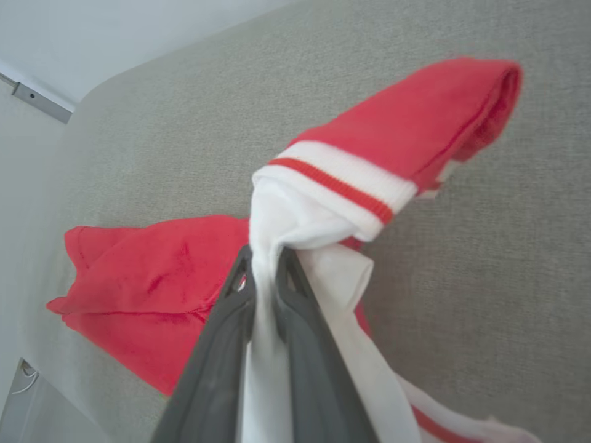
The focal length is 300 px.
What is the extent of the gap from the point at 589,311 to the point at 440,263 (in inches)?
2.36

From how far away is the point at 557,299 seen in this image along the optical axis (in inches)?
5.29

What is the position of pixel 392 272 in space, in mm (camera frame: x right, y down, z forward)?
(53, 28, 169)

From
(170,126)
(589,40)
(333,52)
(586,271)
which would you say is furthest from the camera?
(170,126)

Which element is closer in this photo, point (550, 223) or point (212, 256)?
point (550, 223)

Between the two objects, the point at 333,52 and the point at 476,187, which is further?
the point at 333,52

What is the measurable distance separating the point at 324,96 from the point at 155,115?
0.749ft

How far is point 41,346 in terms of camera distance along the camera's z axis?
359 millimetres

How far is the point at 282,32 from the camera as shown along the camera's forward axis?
292 millimetres

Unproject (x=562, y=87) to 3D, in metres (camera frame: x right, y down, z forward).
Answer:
(0.140, -0.070, 0.161)

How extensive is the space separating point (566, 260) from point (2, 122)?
112.6cm

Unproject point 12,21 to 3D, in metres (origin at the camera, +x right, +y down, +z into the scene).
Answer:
(-0.630, -0.449, 0.601)

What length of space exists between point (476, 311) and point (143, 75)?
499 millimetres

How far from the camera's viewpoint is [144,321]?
0.227m

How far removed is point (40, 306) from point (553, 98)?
1.837ft

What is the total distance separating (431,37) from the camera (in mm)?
209

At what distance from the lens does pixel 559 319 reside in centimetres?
13.2

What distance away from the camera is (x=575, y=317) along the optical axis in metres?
0.130

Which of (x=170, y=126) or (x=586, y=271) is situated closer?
(x=586, y=271)

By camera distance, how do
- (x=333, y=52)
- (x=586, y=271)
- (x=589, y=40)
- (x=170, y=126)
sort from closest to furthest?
(x=586, y=271) → (x=589, y=40) → (x=333, y=52) → (x=170, y=126)

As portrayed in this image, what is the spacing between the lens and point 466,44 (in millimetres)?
194

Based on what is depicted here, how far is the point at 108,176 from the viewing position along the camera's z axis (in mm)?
364

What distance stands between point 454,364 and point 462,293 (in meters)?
0.033
